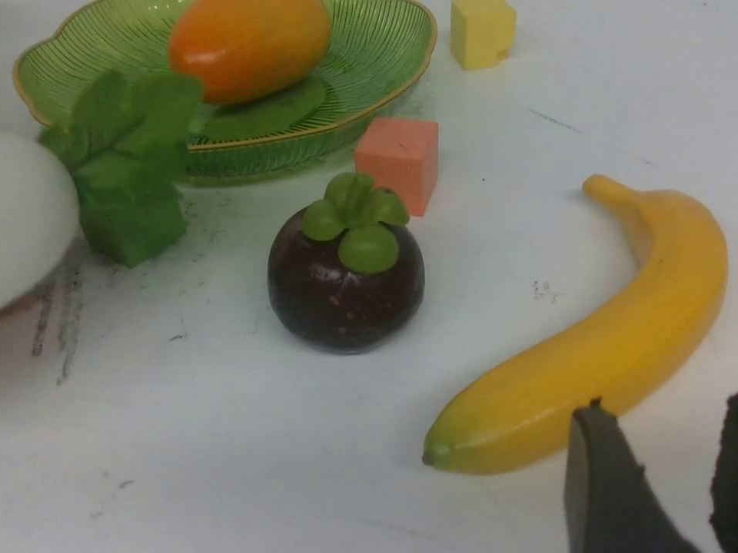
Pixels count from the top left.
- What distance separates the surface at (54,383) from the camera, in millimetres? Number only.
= 289
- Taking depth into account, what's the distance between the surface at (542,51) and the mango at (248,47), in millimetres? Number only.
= 206
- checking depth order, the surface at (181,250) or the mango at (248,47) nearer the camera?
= surface at (181,250)
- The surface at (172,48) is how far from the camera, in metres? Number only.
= 0.417
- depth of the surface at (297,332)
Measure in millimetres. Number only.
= 278
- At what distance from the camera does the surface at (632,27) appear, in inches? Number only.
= 20.1
